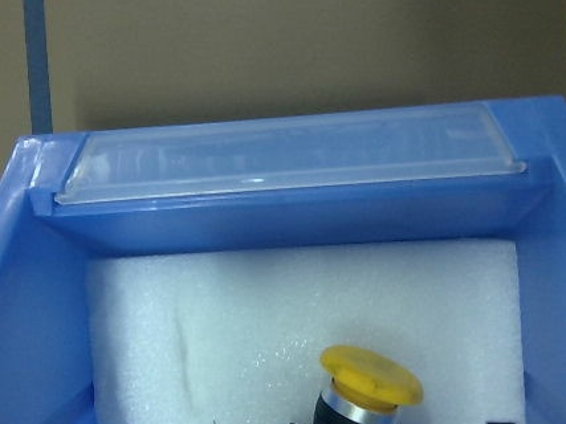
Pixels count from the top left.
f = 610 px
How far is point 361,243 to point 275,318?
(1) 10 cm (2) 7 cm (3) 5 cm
(3) 5 cm
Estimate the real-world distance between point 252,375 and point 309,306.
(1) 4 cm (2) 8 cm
(1) 4 cm
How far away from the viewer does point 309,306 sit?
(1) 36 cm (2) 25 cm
(2) 25 cm
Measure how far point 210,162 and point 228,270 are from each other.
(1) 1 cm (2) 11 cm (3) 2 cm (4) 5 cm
(4) 5 cm
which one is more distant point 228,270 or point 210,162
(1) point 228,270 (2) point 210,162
(1) point 228,270
